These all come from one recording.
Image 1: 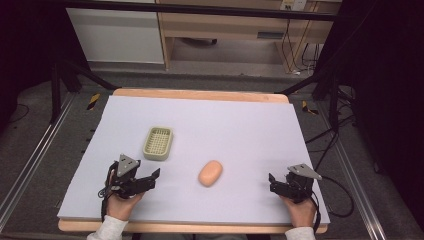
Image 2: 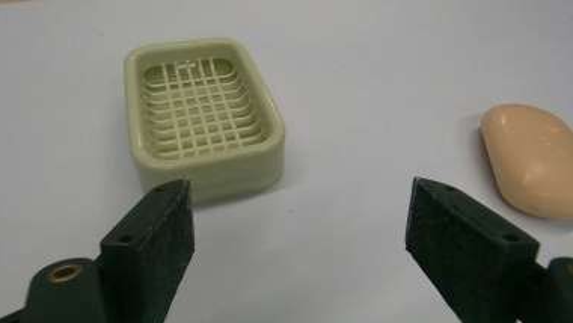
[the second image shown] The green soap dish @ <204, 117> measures 9 centimetres across.
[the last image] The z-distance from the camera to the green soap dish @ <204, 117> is 22 centimetres.
